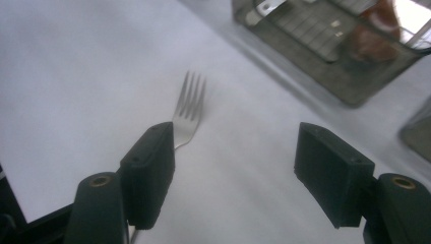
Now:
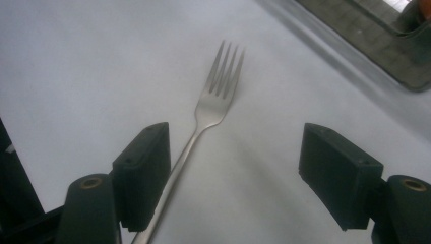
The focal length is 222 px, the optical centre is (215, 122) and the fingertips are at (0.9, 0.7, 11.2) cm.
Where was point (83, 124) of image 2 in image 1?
[69, 148]
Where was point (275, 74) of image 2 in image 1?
[236, 97]
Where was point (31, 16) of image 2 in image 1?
[23, 54]
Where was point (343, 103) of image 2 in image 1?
[294, 119]
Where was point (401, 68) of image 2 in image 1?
[338, 88]
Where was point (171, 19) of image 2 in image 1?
[146, 53]
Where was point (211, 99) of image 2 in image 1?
[182, 121]
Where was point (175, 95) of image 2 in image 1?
[150, 119]
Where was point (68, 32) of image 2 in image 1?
[56, 66]
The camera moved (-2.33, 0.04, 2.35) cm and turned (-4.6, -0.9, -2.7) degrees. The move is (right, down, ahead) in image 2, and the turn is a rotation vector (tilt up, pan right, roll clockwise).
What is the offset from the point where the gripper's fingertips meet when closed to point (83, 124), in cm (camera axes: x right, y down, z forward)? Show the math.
Match in image 1: (69, 148)
Lens distortion: small
Corrected for the turn = (69, 148) rotated by (4.6, 0.9, 2.7) degrees = (74, 123)
Shift in x = 74 − 83 = -9 px, too small to triangulate
Estimated depth ≈ 18.0 cm
Right of the camera = (x − centre x) × depth ÷ focal length = (83 − 215) × 18.0 ÷ 222 = -10.7 cm
Down from the camera = (y − centre y) × depth ÷ focal length = (124 − 122) × 18.0 ÷ 222 = 0.2 cm
From the fingertips = (right, down, depth) − fingertips = (-10.7, 0.2, 18.0) − (0.9, 0.7, 11.2) = (-11.6, -0.5, 6.8) cm
If I closed now, would that point be between the fingertips? no
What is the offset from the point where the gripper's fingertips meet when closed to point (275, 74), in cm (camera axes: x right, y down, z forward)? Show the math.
Match in image 1: (236, 97)
Lens distortion: small
Corrected for the turn = (236, 97) rotated by (4.6, 0.9, 2.7) degrees = (241, 80)
Shift in x = 241 − 275 = -34 px
Pixels from centre = 241 − 215 = 26 px
Depth = (focal length × move right − pixels from centre × move ahead) ÷ shift = (222 × (-2.33) − 26 × 2.35) ÷ (-34) = (-517.26 − 61.1) ÷ (-34) = -578.36 ÷ (-34) = 17.0 cm
Right of the camera = (x − centre x) × depth ÷ focal length = (275 − 215) × 17.0 ÷ 222 = 4.6 cm
Down from the camera = (y − centre y) × depth ÷ focal length = (74 − 122) × 17.0 ÷ 222 = -3.7 cm
From the fingertips = (right, down, depth) − fingertips = (4.6, -3.7, 17.0) − (0.9, 0.7, 11.2) = (3.7, -4.4, 5.8) cm
If I closed now, would that point be between the fingertips? no
